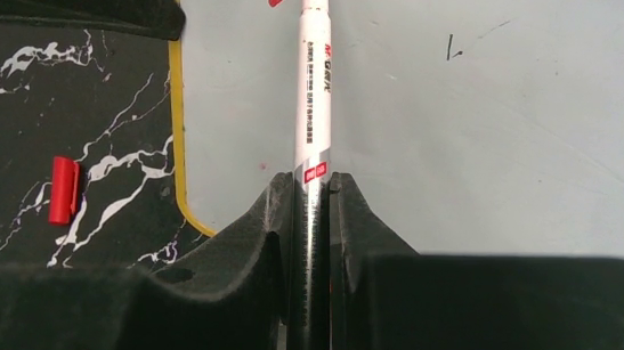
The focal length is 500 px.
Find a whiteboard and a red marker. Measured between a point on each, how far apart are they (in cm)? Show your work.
Whiteboard: pixel (577, 60), depth ~ 15.1 cm
Red marker: pixel (64, 165), depth ~ 30.7 cm
Gap across the image ~ 24.9 cm
Depth gap = 30.7 - 15.1 = 15.6 cm
Straight-line distance = sqrt(gap across the image**2 + depth gap**2) = sqrt(24.9**2 + 15.6**2) = 29.4 cm
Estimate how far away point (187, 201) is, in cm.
26.8
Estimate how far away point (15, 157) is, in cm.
32.1
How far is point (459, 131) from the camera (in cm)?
18.1
